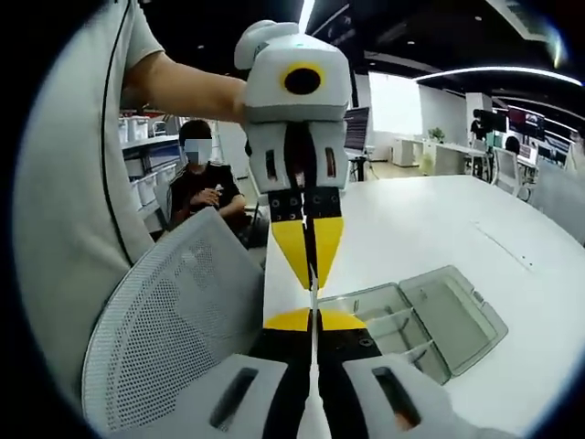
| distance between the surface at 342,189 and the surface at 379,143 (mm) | 4938 |
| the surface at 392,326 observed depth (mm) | 207 |
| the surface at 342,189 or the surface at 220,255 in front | surface at 342,189 |
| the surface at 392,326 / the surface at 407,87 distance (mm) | 5552 |
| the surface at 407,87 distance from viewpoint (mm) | 3585 |
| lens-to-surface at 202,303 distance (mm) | 217 |
